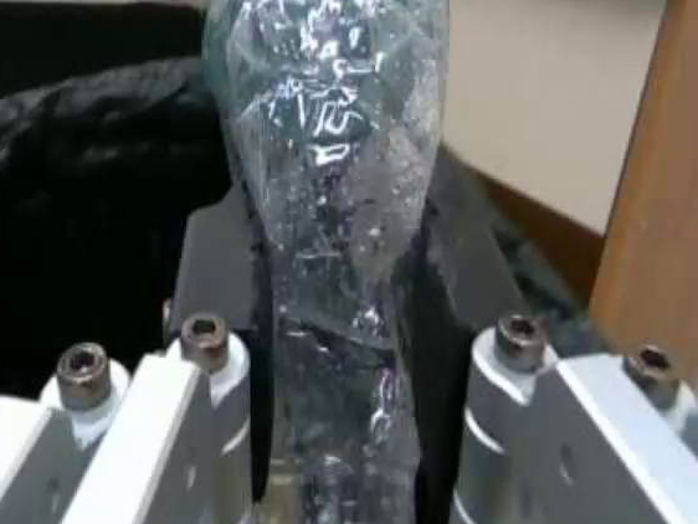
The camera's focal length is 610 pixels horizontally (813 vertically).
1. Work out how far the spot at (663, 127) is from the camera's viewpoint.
48.8 cm
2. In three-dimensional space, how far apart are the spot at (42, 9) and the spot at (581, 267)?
51.7 cm
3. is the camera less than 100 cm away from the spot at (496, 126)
yes
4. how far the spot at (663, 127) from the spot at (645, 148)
2.0 cm
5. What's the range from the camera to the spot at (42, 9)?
53.4 cm
